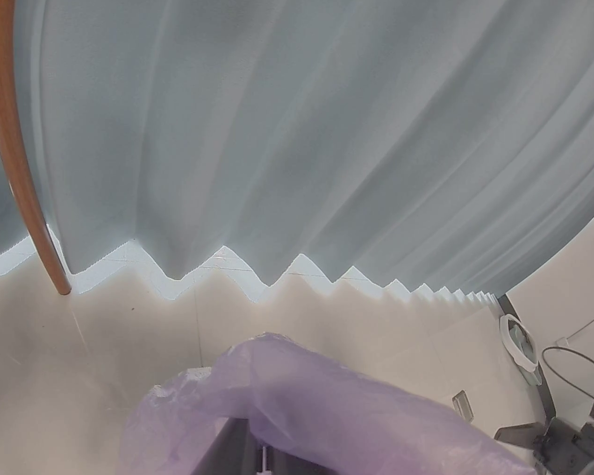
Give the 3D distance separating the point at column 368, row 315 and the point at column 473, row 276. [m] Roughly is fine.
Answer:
0.67
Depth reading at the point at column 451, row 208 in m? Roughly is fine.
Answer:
0.57
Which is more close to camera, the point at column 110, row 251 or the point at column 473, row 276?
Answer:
point at column 110, row 251
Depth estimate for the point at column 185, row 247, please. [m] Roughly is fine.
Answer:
0.36
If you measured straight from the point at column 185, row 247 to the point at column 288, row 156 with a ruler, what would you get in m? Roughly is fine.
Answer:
0.22
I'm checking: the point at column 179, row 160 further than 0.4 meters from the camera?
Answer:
No
